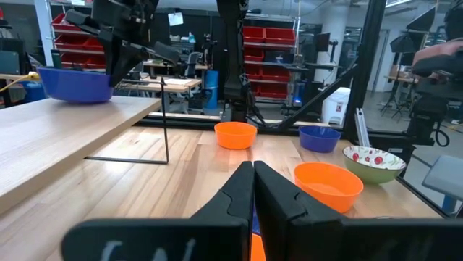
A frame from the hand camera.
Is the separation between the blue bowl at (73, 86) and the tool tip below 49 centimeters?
yes
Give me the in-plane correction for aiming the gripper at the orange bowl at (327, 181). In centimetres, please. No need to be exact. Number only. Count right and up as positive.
(18, -20)
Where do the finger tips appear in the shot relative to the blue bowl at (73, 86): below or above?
below
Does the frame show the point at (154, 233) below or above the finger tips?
below
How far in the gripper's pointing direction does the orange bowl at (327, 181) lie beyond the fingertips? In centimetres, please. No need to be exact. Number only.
31
